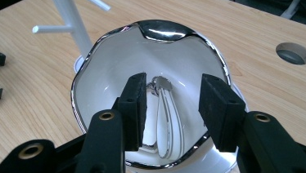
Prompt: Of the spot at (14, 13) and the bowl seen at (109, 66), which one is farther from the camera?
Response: the spot at (14, 13)

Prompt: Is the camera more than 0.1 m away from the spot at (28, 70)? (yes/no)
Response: yes

